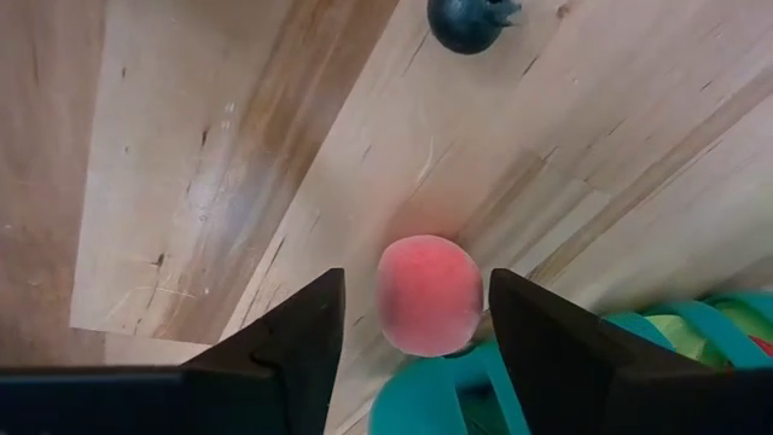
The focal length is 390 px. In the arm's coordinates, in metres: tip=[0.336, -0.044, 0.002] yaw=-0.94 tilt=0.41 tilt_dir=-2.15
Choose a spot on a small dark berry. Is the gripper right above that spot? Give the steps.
Small dark berry: at (469, 18)
Going straight down, the gripper lands at: (425, 288)
Offset right in the image ≈ 0.004 m
Offset up in the image ≈ 0.069 m
Image right, in the arm's axes = (cos(yaw), sin(yaw)) = (cos(-0.94), sin(-0.94)) = (0.590, -0.808)
Image up, in the arm's axes = (-sin(yaw), cos(yaw)) = (0.808, 0.590)
Move = offset right * image right + offset up * image up = 0.004 * (0.590, -0.808) + 0.069 * (0.808, 0.590) = (0.058, 0.037) m
Goal = tip + move = (0.336, -0.044) + (0.058, 0.037) = (0.394, -0.007) m
Length of the move = sqrt(0.058^2 + 0.037^2) = 0.069 m
Lined up (within 0.02 m)? 0.069 >= 0.02, so no
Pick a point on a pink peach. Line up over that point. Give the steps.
Pink peach: at (430, 294)
Going straight down, the gripper lands at: (425, 288)
Offset right in the image ≈ 0.000 m
Offset up in the image ≈ 0.008 m
Image right, in the arm's axes = (cos(yaw), sin(yaw)) = (cos(-0.94), sin(-0.94)) = (0.590, -0.808)
Image up, in the arm's axes = (-sin(yaw), cos(yaw)) = (0.808, 0.590)
Move = offset right * image right + offset up * image up = 0.000 * (0.590, -0.808) + 0.008 * (0.808, 0.590) = (0.006, 0.005) m
Goal = tip + move = (0.336, -0.044) + (0.006, 0.005) = (0.342, -0.039) m
Length of the move = sqrt(0.006^2 + 0.005^2) = 0.008 m
Lined up before moving (within 0.02 m)? 0.008 < 0.02, so yes
